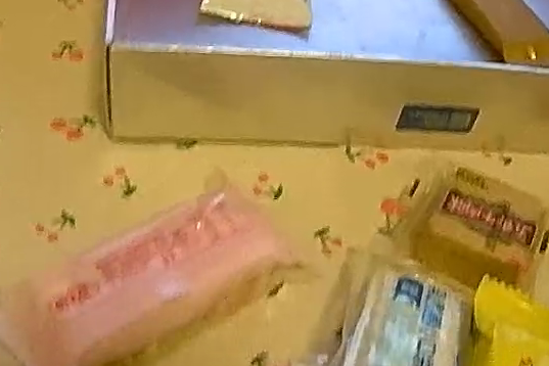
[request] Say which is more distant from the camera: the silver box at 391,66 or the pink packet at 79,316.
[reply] the silver box
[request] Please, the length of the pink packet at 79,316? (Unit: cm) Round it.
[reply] 9 cm
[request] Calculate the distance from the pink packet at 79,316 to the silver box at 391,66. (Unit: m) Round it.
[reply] 0.14 m
